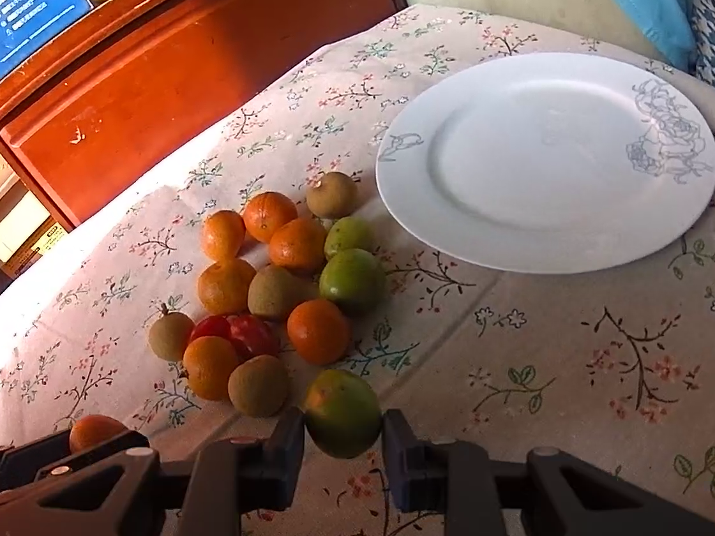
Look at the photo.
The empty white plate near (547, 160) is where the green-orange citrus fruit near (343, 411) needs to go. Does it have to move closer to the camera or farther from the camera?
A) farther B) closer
A)
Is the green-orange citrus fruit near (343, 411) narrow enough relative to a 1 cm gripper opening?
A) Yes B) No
B)
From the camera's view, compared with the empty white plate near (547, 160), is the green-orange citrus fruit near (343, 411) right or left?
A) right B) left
B)
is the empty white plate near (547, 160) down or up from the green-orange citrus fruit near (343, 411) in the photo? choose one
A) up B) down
A)
